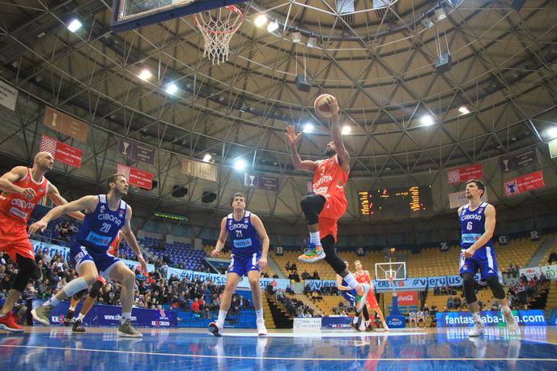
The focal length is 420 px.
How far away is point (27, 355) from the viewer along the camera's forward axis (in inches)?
111

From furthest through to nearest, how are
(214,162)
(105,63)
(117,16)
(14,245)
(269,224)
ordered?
1. (269,224)
2. (214,162)
3. (105,63)
4. (117,16)
5. (14,245)

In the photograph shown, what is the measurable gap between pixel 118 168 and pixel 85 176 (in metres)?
3.70

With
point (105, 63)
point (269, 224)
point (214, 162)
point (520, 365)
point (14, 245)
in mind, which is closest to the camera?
point (520, 365)

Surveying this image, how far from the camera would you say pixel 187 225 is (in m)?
31.4

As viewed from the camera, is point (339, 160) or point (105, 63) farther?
point (105, 63)

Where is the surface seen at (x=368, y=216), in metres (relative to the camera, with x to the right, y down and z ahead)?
(5.90, 2.04, 27.44)

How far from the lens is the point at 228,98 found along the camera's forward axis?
25781 millimetres

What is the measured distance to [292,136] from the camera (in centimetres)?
561

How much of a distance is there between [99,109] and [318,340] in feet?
77.7

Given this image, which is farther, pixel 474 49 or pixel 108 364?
pixel 474 49

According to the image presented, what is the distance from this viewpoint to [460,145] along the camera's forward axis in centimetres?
2703

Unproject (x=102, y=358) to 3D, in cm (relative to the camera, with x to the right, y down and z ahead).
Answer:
(-119, 117, 283)

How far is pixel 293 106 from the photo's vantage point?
2642 centimetres

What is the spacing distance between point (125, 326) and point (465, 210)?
525 centimetres

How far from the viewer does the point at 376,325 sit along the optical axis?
51.8 feet

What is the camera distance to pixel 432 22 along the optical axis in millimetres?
18203

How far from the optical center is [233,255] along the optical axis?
7.02 m

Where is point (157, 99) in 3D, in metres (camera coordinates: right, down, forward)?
(-7.21, -5.14, 25.03)

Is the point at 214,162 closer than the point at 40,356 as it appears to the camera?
No

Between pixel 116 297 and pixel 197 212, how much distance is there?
55.0ft

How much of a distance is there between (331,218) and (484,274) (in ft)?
8.00

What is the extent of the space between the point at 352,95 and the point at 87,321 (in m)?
19.0
